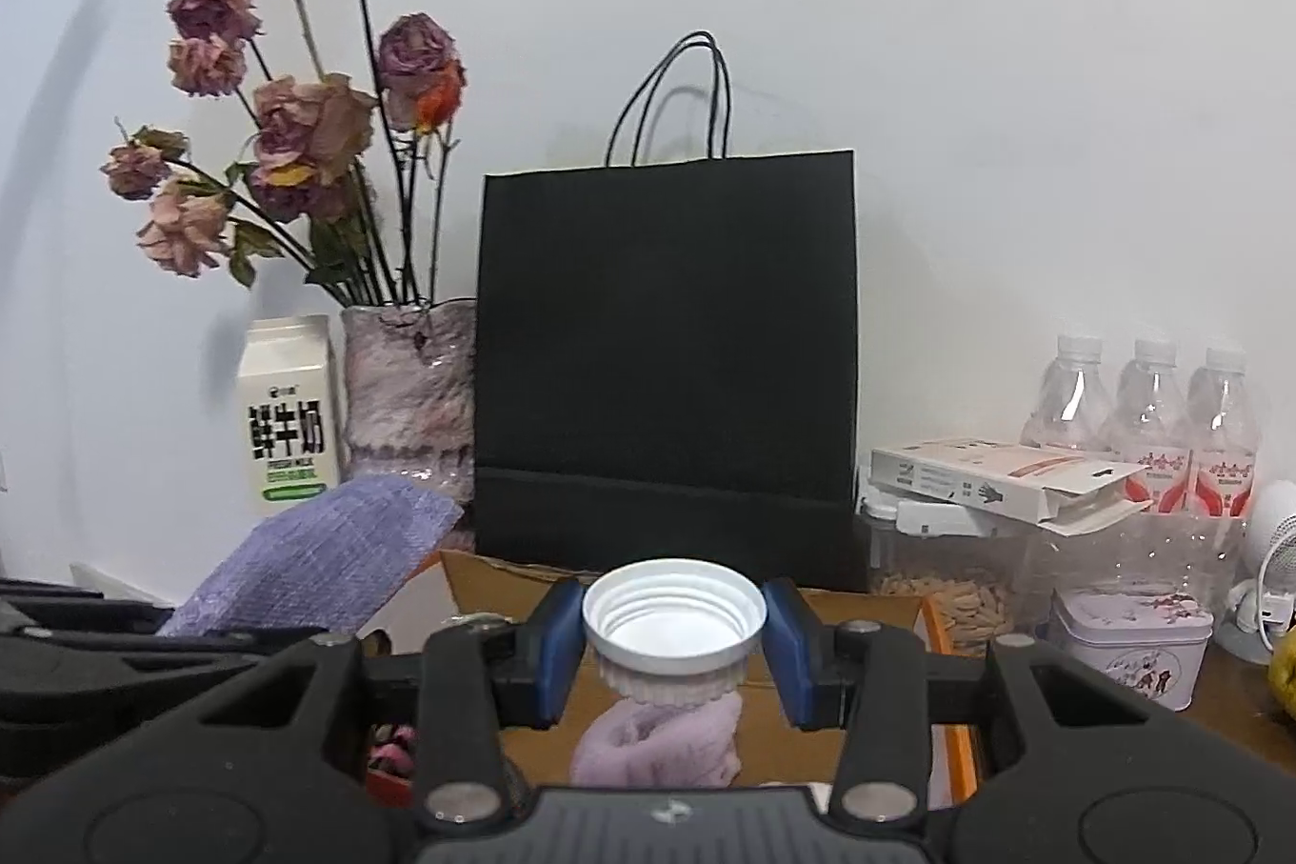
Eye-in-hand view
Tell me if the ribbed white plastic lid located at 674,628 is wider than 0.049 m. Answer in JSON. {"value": false}
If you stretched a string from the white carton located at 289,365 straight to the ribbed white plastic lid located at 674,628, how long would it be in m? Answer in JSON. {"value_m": 0.451}
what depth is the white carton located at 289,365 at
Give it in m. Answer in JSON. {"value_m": 0.462}
